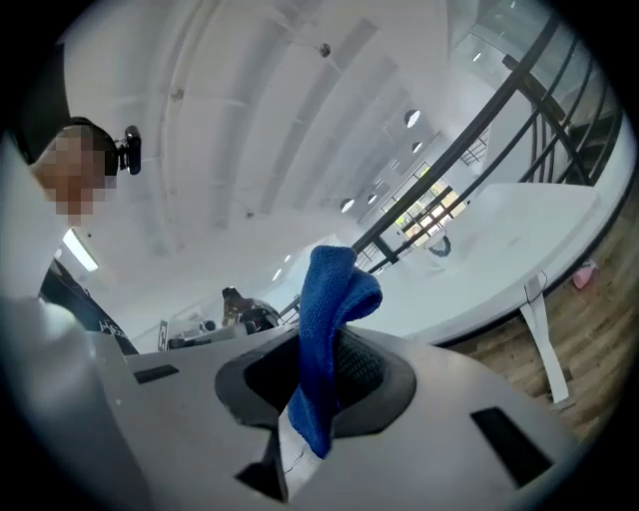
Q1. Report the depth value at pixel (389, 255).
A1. Approx. 1.09 meters.

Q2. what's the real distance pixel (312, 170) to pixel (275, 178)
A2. Approx. 1.38 meters.

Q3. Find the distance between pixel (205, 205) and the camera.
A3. Approx. 3.26 meters.

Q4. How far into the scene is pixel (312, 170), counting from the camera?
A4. Approx. 4.84 meters.

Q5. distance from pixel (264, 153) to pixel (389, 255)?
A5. Approx. 3.90 meters.

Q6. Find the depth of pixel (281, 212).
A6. Approx. 5.52 meters.

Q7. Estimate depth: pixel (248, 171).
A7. Approx. 3.43 meters.

